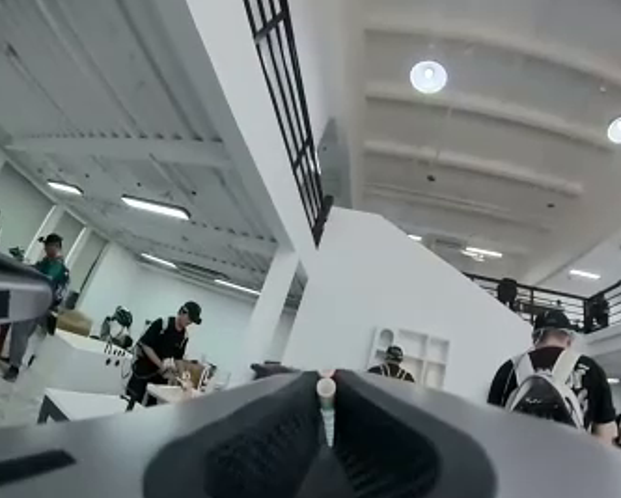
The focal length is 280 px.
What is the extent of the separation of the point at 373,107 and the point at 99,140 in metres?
5.358

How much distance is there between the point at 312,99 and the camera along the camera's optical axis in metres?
3.844

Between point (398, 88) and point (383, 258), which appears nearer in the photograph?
point (383, 258)

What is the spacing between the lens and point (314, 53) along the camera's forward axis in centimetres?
345.6

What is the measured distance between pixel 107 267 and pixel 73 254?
3.514 feet

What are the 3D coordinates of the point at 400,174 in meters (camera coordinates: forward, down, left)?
(7.374, -2.056, -2.463)

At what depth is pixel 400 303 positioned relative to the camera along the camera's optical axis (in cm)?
400.1

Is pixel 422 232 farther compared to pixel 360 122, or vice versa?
pixel 422 232

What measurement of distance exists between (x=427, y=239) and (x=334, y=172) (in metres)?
4.897

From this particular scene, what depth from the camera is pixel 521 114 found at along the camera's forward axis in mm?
4566

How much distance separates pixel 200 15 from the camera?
3.835 feet

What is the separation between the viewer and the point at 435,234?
9189mm

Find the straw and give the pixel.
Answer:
(323,394)

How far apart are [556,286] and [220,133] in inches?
434.13

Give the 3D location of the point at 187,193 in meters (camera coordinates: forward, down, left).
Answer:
(3.600, -0.737, 1.657)

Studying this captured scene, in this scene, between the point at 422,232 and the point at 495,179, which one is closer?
the point at 495,179

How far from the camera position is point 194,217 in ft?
14.000

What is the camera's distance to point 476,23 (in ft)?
11.306
